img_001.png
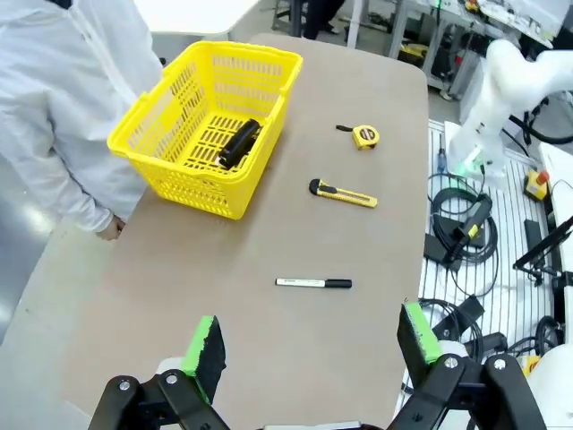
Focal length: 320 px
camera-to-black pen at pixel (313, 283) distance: 22.3 in
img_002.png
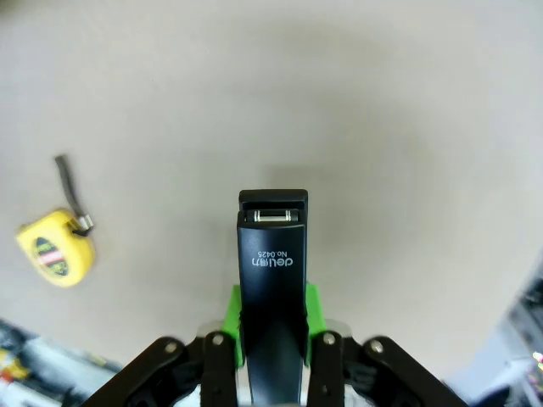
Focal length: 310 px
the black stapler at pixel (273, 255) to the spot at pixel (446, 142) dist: 5.3 in
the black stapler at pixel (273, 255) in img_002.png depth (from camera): 4.9 in
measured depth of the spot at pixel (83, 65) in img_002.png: 5.9 in
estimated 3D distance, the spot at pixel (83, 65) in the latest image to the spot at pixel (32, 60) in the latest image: 1.9 in
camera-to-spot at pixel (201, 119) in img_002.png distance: 6.6 in
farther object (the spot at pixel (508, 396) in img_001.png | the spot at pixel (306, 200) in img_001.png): the spot at pixel (306, 200) in img_001.png
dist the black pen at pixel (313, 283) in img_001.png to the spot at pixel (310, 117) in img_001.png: 16.9 in
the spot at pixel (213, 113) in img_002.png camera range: 6.5 in
